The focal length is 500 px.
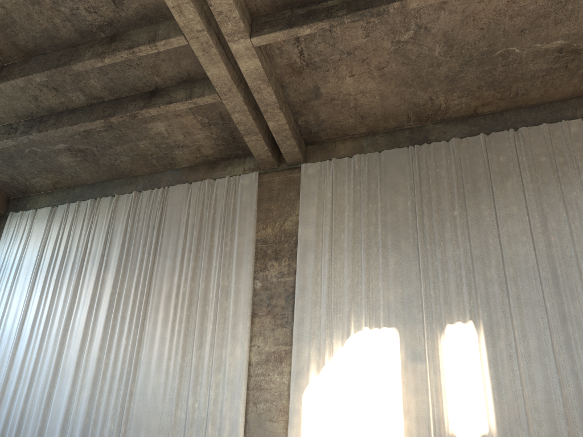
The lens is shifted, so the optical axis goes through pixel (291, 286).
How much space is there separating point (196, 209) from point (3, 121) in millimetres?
4971

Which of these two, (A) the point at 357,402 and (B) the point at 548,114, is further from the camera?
(B) the point at 548,114

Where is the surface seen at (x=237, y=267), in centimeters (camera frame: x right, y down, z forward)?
(-120, -41, 1119)

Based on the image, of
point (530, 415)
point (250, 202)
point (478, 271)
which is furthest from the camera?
point (250, 202)

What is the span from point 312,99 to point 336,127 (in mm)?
1029

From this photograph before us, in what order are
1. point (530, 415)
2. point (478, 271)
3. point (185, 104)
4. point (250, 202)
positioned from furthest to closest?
point (250, 202) > point (185, 104) > point (478, 271) > point (530, 415)

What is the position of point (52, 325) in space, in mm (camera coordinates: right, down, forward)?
(-5812, 963, 12147)

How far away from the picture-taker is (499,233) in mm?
9756

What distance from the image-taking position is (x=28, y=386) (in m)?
11.6

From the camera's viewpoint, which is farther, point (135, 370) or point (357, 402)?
point (135, 370)

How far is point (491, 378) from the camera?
28.3 ft

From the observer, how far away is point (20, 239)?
13.8m

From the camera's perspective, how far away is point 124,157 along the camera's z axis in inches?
511

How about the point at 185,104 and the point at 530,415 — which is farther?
the point at 185,104

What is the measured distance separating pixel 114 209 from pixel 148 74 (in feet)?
13.0

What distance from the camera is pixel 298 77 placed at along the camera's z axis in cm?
1038

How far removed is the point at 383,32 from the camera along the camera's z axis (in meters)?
9.33

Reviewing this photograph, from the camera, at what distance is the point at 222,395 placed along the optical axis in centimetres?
1011

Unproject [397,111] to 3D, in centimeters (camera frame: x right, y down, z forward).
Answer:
(237, -389, 1115)

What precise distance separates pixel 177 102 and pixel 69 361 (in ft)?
20.7

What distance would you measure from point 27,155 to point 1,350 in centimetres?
507

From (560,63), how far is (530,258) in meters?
3.98

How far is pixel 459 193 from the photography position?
1035 centimetres
